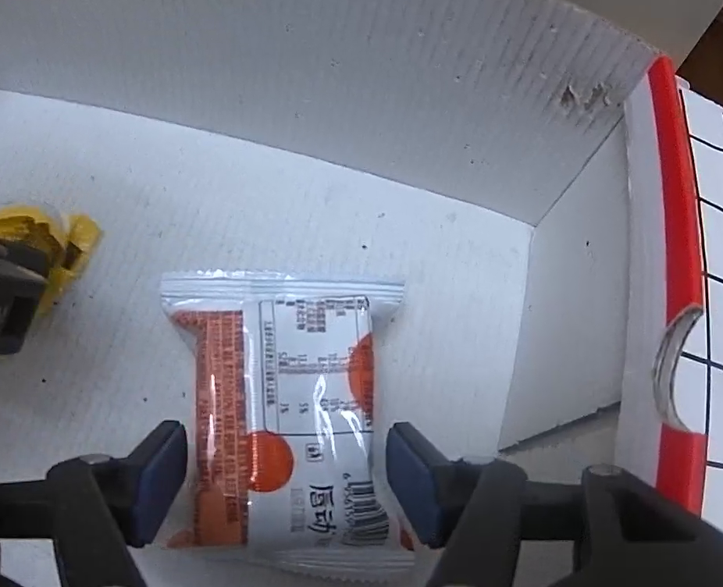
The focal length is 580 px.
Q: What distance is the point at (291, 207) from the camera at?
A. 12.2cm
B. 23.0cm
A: B.
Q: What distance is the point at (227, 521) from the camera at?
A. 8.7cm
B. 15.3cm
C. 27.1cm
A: B.
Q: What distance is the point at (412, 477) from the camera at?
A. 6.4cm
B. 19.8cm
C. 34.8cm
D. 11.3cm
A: D.
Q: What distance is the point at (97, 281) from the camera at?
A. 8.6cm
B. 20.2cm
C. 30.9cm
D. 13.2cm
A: B.
